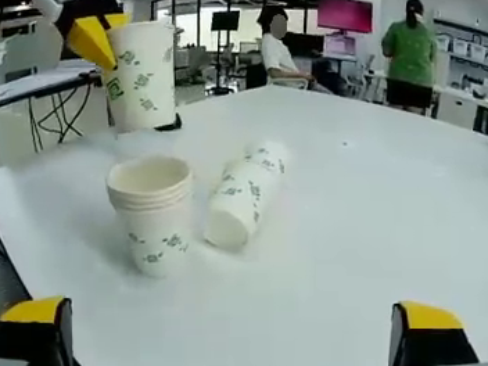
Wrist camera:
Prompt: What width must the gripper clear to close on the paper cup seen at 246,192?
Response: roughly 5.8 cm

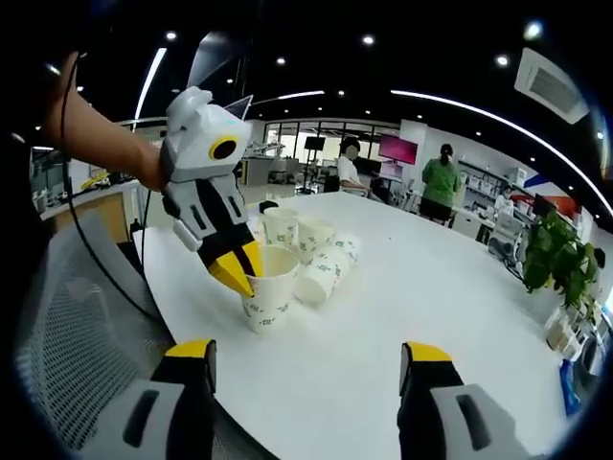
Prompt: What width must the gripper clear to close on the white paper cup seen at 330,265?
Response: roughly 5.1 cm

